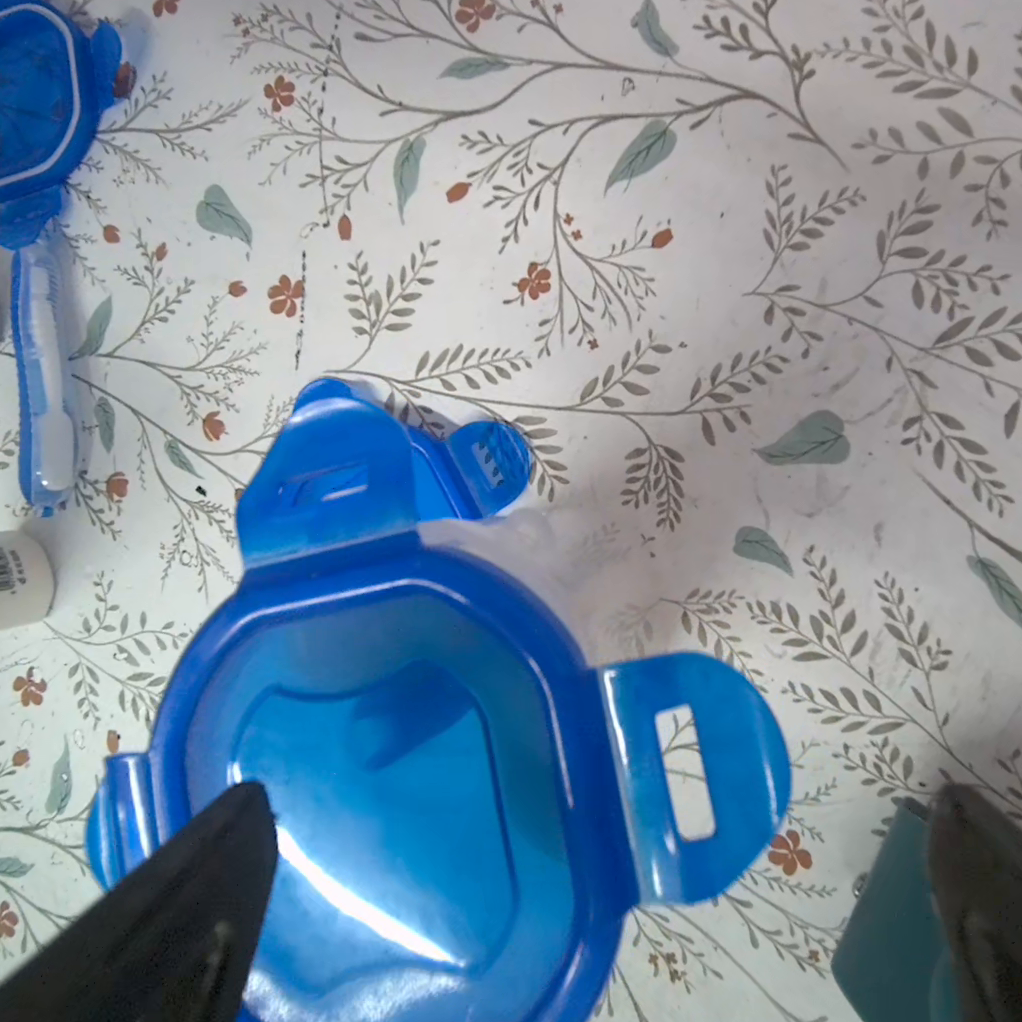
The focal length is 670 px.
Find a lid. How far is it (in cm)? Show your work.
Location: (380, 684)
Endpoints: (193, 642), (614, 956)
Apparent span = √((614 - 193)² + (956 - 642)²) = 525 px
True span ≈ 8.4 cm
Distance from the camera = focal length × true span / apparent span = 670 × 8.4 / 525 = 10.7 cm
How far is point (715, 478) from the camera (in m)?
0.246
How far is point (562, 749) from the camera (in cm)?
10.4
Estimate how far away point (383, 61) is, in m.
0.278
